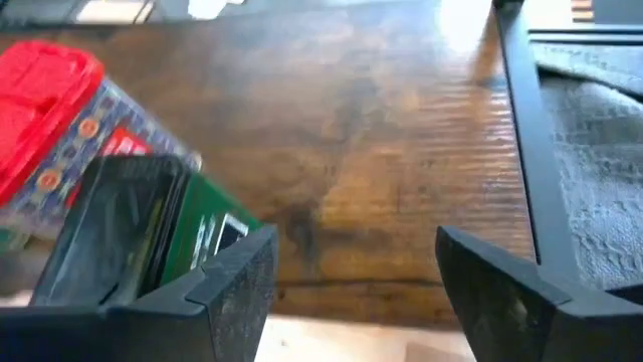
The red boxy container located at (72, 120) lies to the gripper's left.
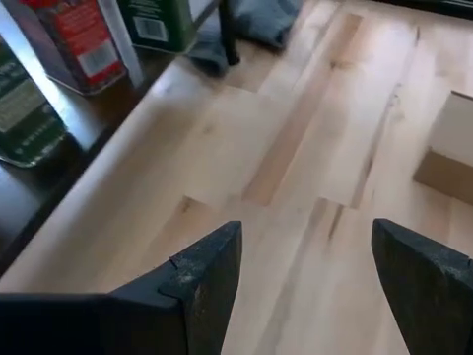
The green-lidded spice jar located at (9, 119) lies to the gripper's left.
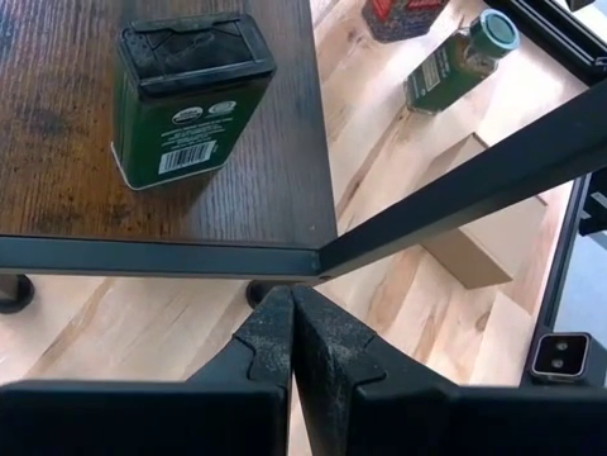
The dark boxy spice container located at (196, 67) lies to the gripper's left.
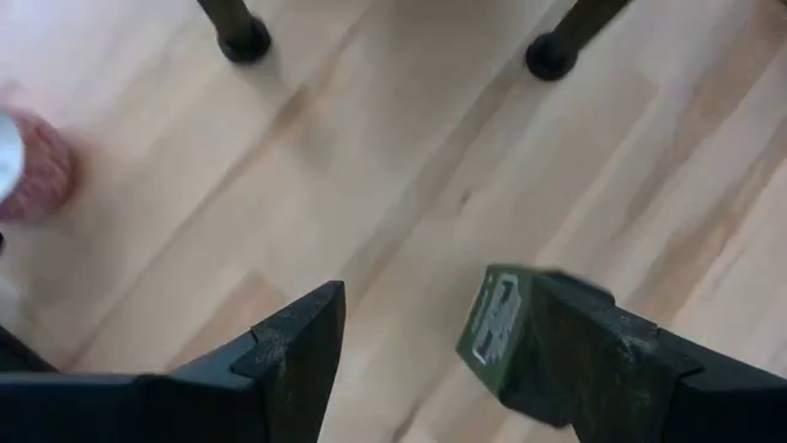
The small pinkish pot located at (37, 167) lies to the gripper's left.
